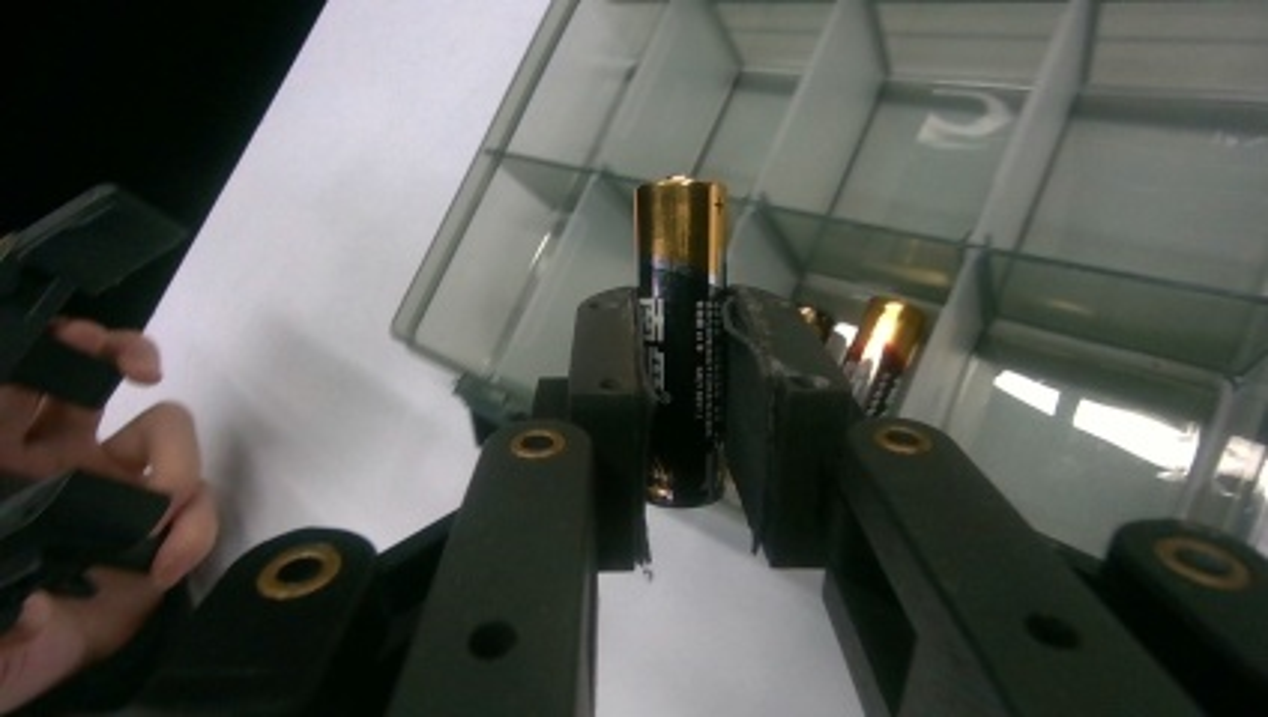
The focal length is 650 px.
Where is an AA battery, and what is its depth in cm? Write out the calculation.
Location: (680, 204)
Opposite edges: (680, 177), (680, 506)
Apparent span = 506 - 177 = 329 px
Actual span ≈ 4.4 cm
Depth = focal length · actual span / apparent span = 650 · 4.4 / 329 = 8.7 cm
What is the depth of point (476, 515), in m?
0.061
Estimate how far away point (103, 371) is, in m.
0.219
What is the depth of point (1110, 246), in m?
0.145
